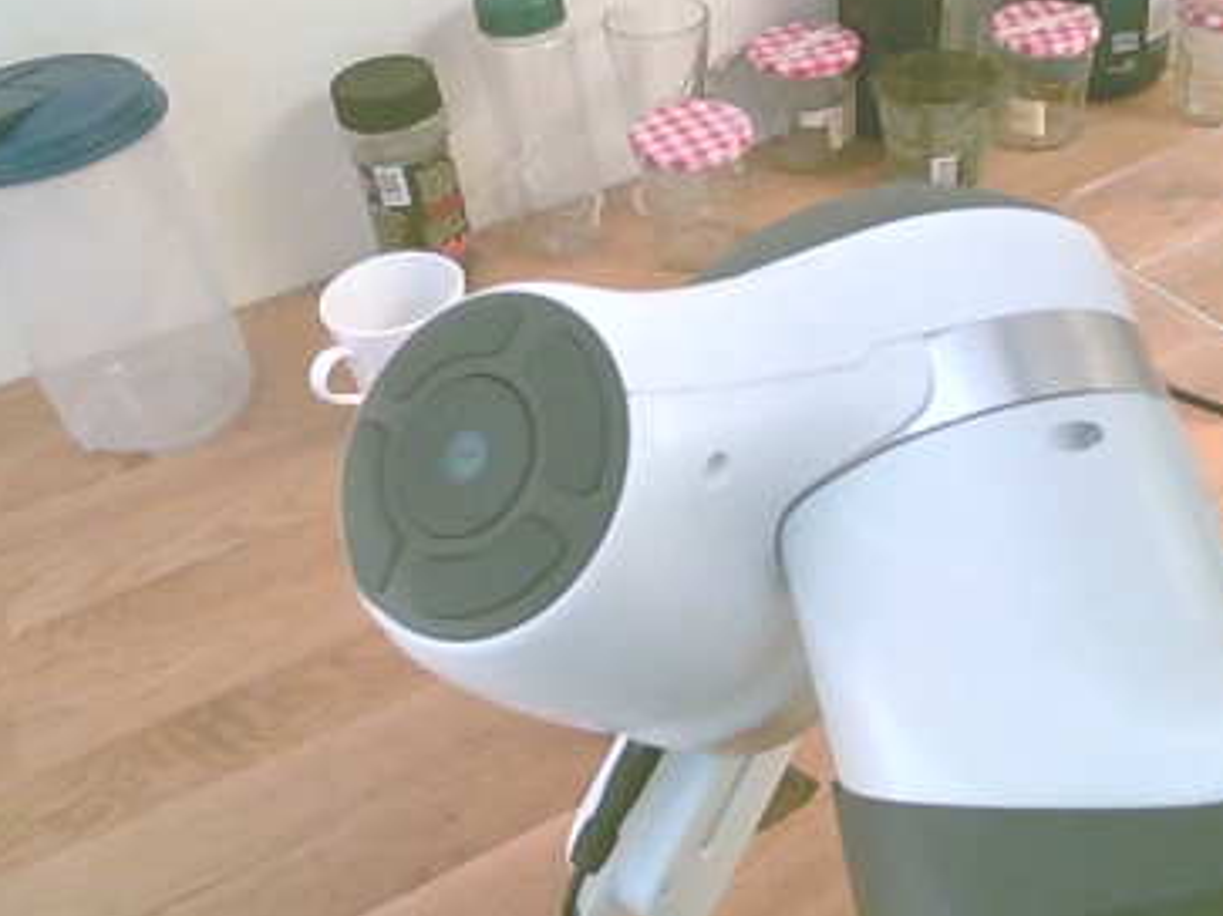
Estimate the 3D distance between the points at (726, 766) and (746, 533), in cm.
15.6
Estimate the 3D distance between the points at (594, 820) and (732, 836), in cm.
6.7
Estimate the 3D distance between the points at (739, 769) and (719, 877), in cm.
4.5
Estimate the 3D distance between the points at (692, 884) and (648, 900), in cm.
2.8
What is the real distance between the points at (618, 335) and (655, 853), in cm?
20.6
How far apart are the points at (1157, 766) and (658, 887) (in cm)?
21.3
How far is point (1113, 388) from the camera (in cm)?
27.2
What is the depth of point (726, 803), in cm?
42.4
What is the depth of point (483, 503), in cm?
25.0
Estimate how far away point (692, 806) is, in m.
0.39
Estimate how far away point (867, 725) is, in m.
0.26
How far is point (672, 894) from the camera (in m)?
0.40
